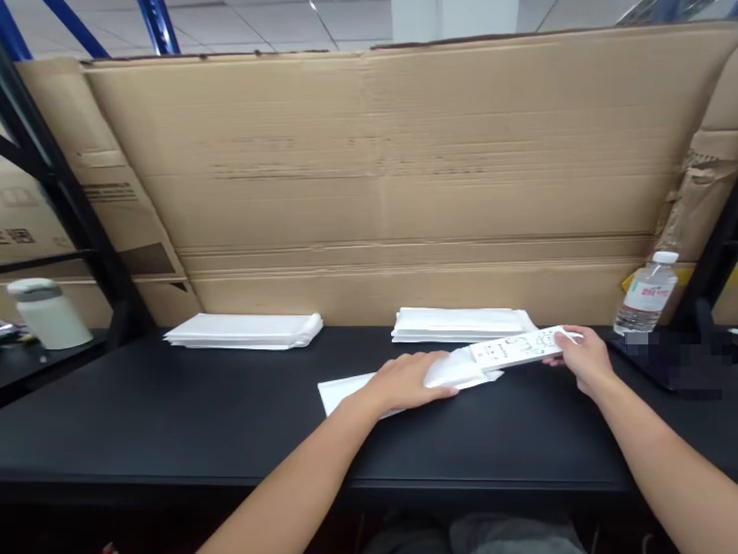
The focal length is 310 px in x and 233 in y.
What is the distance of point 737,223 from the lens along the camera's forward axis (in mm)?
448

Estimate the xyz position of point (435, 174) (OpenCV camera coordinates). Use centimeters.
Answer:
(11.6, -23.1, 53.3)

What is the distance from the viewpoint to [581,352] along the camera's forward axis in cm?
37.0

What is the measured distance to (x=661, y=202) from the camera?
0.487m

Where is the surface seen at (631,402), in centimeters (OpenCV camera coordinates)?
(28.8, 18.1, 28.7)

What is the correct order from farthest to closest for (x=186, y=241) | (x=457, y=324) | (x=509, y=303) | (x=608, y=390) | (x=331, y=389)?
1. (x=186, y=241)
2. (x=509, y=303)
3. (x=457, y=324)
4. (x=331, y=389)
5. (x=608, y=390)

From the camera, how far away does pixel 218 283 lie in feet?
2.250

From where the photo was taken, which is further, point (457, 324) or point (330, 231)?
point (330, 231)

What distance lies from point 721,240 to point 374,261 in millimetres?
629

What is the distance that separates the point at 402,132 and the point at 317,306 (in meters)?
0.449

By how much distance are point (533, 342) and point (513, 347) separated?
0.033 metres

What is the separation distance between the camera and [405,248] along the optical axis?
0.596m

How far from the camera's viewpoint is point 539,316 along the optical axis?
58.8 cm

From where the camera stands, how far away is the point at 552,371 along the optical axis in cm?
41.0

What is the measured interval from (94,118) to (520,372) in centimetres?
81.6

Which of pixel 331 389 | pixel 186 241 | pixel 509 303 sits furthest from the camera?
pixel 186 241

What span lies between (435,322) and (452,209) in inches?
10.67

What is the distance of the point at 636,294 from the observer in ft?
1.591

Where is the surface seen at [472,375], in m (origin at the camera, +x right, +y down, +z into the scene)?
(0.149, 0.186, 0.414)

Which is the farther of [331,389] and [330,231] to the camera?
[330,231]

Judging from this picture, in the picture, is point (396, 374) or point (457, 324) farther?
point (457, 324)

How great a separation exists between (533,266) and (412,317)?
0.270 m

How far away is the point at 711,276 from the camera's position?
48.8cm
